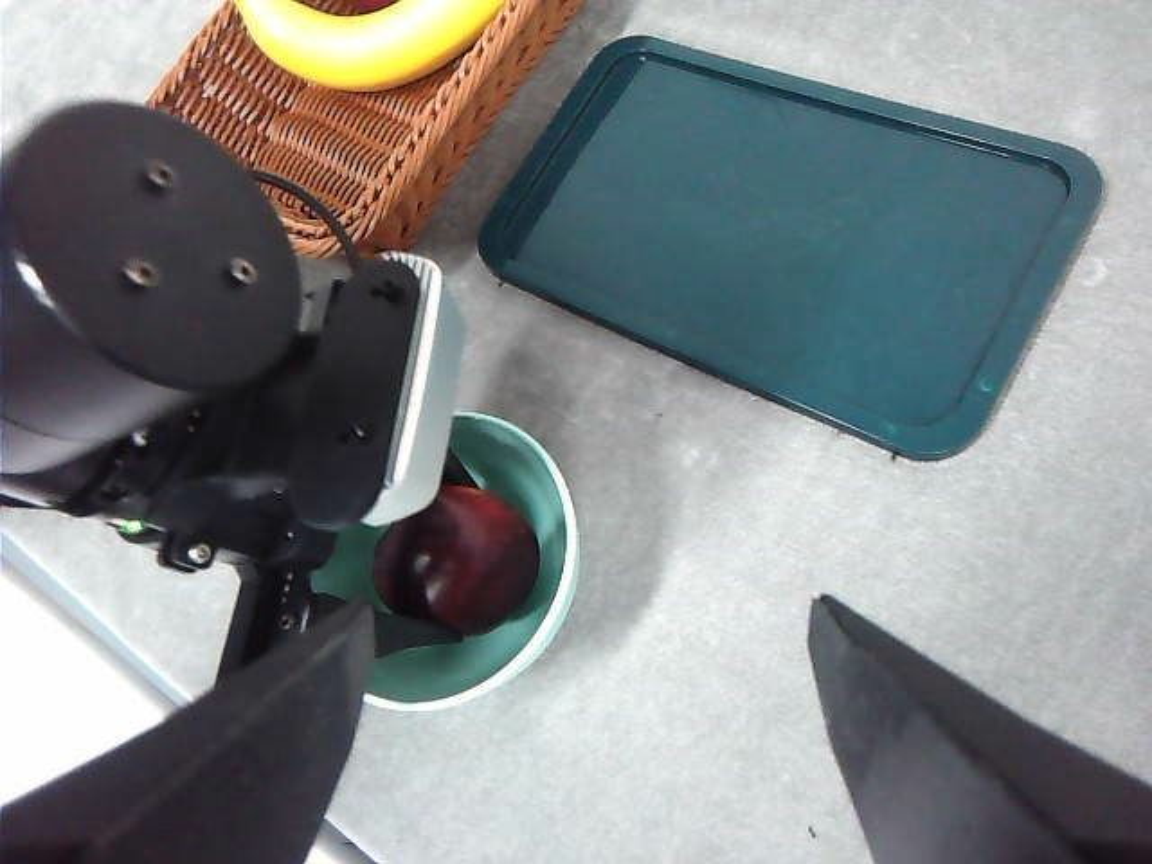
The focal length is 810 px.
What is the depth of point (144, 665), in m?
0.403
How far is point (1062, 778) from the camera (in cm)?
7.4
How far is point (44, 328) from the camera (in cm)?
13.8
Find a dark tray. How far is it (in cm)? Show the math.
Pixel: (792, 236)
Endpoints: (553, 117), (1038, 324)
Span in pixels = sqrt((1038 - 553)^2 + (324 - 117)^2) = 527 px
Physical span: about 26.8 cm
Depth = focal length * physical span / span in pixels = 810 * 26.8 / 527 = 41.2 cm
